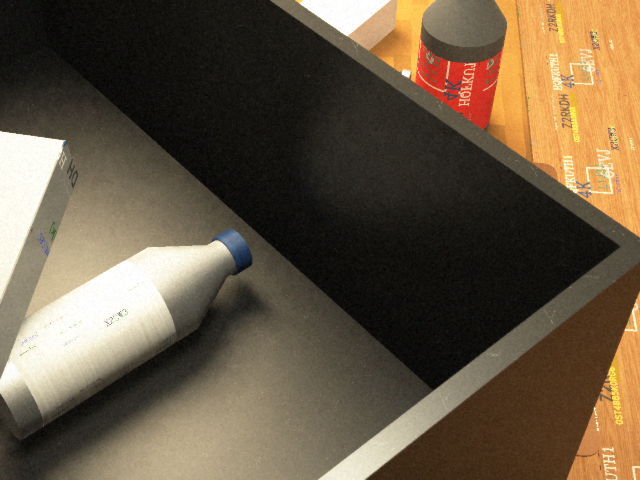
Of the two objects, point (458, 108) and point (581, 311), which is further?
point (458, 108)

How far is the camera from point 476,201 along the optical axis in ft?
1.733

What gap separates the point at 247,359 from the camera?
68.0 centimetres

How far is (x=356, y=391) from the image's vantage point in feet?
2.178

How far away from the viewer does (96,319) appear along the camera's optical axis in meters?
0.623

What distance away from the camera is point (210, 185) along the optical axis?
783 mm

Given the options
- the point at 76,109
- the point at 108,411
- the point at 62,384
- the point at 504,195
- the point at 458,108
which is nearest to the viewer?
the point at 504,195

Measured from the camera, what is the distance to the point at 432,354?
2.109 feet

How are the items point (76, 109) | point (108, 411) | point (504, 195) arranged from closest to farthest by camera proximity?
point (504, 195) → point (108, 411) → point (76, 109)

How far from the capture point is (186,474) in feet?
2.036

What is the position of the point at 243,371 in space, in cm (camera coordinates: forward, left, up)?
(67.3, 5.1, -8.8)

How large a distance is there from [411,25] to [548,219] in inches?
19.49

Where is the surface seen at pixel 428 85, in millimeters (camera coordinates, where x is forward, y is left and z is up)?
(793, -85, 121)

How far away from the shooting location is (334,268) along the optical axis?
69.0 cm

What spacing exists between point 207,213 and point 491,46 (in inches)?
9.80

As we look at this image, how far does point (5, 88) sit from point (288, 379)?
390 mm

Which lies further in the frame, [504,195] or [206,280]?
[206,280]

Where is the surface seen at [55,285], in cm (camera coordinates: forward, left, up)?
(72.1, 18.9, -3.3)

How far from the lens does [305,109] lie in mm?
617

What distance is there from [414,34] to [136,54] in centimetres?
28.6

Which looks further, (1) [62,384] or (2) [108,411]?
(2) [108,411]

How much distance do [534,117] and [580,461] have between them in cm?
76.7

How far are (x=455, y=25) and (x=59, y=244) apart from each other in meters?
0.336
